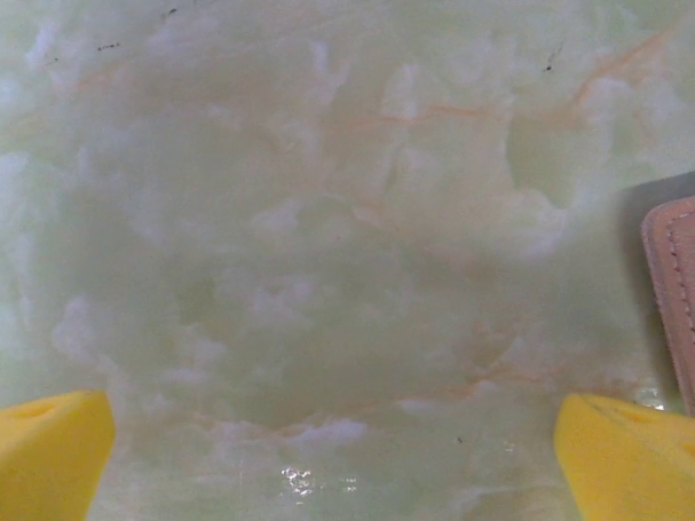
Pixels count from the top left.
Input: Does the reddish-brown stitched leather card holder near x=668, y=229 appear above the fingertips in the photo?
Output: yes
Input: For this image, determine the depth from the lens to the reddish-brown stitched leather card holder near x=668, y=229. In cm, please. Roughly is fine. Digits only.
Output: 9
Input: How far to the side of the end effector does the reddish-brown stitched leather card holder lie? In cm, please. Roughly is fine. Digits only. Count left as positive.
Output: -7
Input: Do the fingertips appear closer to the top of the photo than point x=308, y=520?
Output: yes
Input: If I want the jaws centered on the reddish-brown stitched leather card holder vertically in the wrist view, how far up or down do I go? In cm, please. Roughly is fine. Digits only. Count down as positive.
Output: -3
